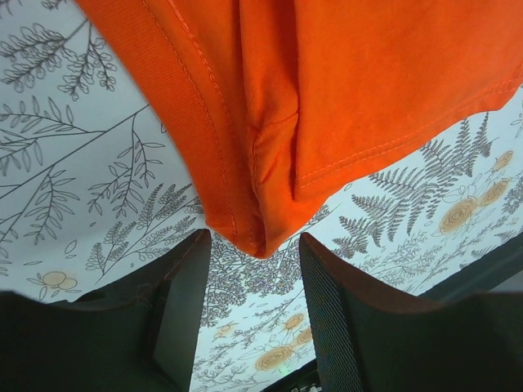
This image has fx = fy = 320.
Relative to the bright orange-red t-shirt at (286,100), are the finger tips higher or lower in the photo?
lower
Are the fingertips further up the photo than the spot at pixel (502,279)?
yes
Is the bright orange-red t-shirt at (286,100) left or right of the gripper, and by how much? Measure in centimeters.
1.3 right
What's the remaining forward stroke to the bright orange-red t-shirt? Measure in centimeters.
2.4
